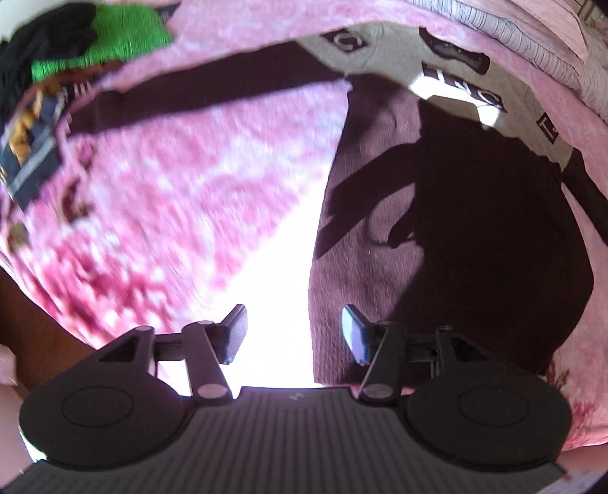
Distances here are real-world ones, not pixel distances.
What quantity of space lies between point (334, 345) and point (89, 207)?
0.927 ft

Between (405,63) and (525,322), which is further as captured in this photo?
(405,63)

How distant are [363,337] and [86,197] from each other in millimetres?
293

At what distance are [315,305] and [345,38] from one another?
393 mm

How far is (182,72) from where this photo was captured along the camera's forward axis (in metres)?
0.302

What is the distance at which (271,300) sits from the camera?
0.257 m

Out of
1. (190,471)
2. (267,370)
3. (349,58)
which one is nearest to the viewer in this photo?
(190,471)

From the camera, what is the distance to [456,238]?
0.915 ft

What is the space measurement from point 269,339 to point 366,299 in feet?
0.318

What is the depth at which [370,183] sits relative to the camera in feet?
0.952

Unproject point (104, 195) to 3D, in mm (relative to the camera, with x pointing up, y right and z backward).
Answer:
(52, -203, -241)

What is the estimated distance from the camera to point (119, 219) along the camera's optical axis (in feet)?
0.792

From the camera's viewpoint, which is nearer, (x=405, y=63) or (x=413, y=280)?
(x=413, y=280)

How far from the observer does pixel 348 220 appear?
0.279 metres

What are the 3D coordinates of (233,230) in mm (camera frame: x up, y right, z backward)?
(14, -64, -267)

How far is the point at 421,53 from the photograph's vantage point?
0.366 meters

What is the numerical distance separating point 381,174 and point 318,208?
0.083 meters

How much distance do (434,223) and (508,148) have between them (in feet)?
0.698

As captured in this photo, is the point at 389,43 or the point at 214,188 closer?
the point at 214,188

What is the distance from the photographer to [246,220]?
0.271 metres

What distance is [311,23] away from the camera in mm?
357

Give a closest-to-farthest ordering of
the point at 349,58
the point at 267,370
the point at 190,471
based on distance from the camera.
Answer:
the point at 190,471
the point at 267,370
the point at 349,58

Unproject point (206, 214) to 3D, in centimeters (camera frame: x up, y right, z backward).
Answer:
(3.0, -9.2, -26.6)
